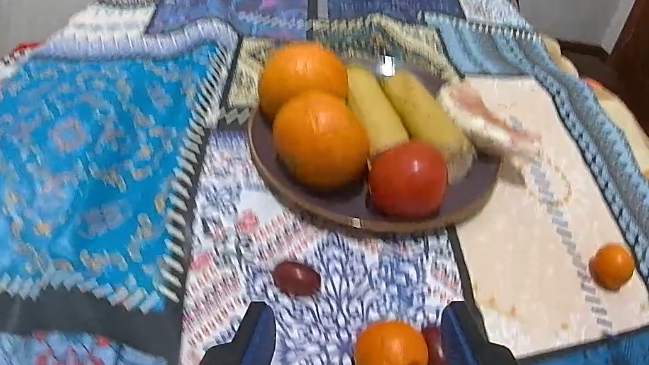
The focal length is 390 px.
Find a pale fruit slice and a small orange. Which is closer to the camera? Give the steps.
Pale fruit slice: at (476, 112), depth ≈ 29.0 cm
Small orange: at (389, 355), depth ≈ 17.0 cm
Depths: 17.0 < 29.0
Closer to the camera: small orange
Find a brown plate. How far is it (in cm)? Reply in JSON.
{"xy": [333, 209], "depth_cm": 23.9}
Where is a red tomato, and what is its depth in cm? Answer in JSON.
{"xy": [408, 178], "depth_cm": 22.1}
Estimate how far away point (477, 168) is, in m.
0.277
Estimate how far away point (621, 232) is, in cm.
28.1
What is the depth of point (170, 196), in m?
0.234
